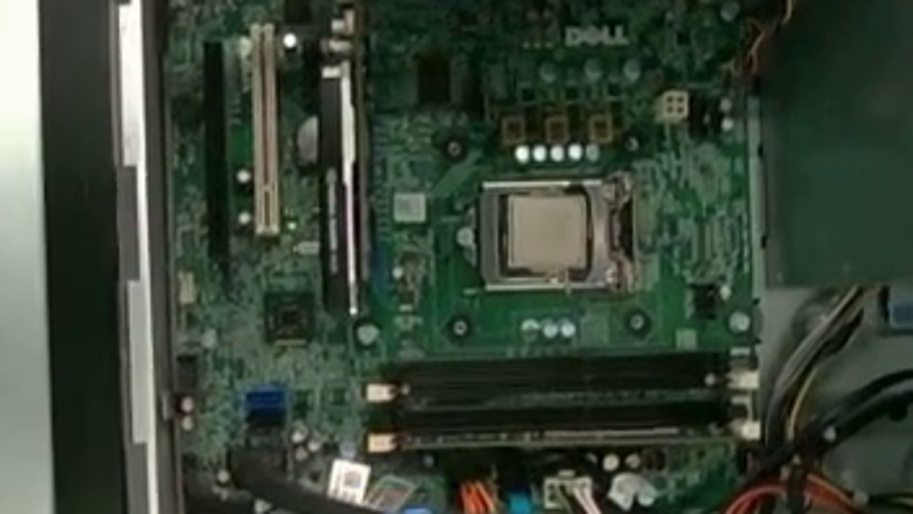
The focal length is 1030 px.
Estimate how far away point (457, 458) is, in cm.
42.5
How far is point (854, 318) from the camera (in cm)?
41.7
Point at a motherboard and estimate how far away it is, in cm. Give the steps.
Location: (462, 216)
Endpoints: (173, 222), (754, 233)
Size in pixels = √((754 - 173)² + (233 - 222)²) = 581 px
Real size ≈ 24.5 cm
Distance from the camera = focal length · real size / size in pixels = 1030 · 24.5 / 581 = 43.4 cm
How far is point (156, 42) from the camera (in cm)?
42.7
